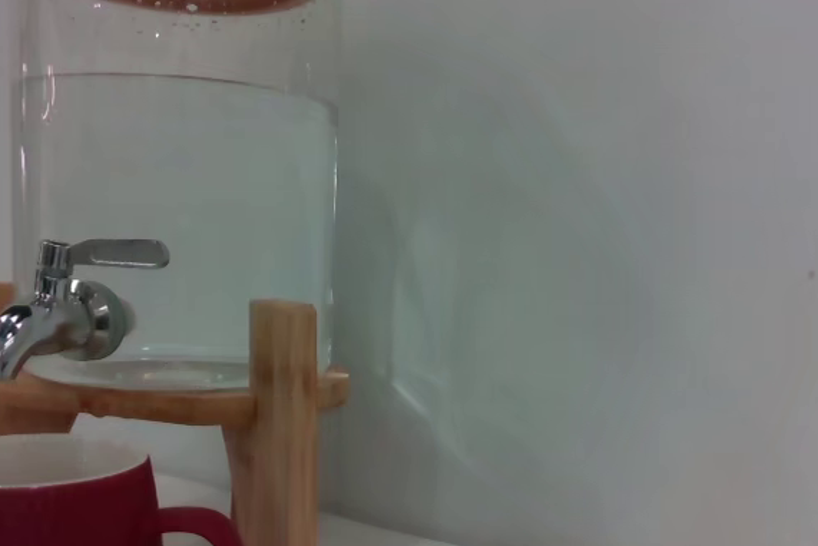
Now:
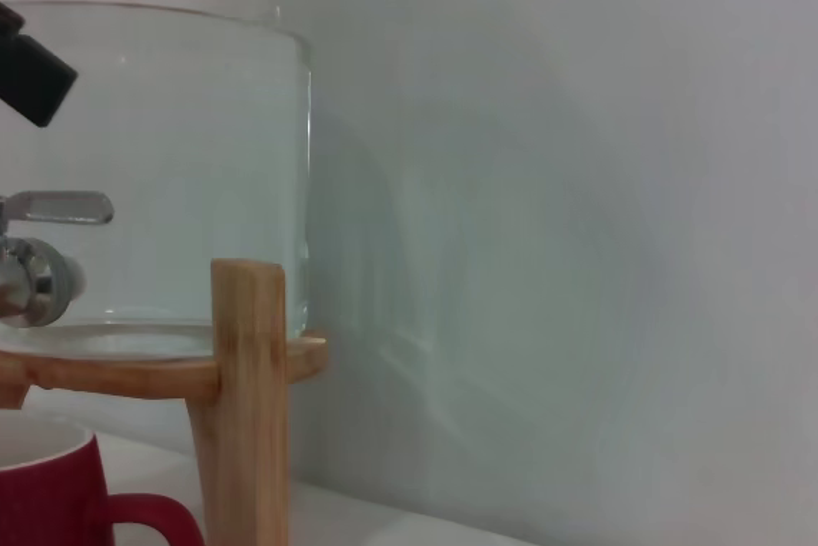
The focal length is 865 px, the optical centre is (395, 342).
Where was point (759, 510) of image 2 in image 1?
[752, 533]
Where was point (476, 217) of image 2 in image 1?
[486, 262]
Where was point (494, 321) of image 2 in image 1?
[504, 358]
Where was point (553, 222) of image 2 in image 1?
[557, 267]
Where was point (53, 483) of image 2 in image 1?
[115, 495]
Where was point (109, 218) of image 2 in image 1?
[166, 263]
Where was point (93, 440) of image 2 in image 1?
[147, 460]
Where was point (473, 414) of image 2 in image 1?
[485, 445]
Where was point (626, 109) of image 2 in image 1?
[623, 165]
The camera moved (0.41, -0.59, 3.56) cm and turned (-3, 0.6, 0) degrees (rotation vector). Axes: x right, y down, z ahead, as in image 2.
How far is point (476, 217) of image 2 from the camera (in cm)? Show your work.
Match in image 1: (486, 262)
Lens distortion: small
Corrected for the turn = (486, 262) rotated by (3, -0.6, 0) degrees = (477, 216)
Disparity in x = 477 − 476 = 1 px, too small to triangulate
Depth by eye ≈ 44.1 cm
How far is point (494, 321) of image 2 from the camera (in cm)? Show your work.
Match in image 1: (504, 358)
Lens distortion: small
Corrected for the turn = (504, 358) rotated by (3, -0.6, 0) degrees = (495, 313)
Disparity in y = 313 − 321 = -8 px, too small to triangulate
Depth by eye ≈ 44.5 cm
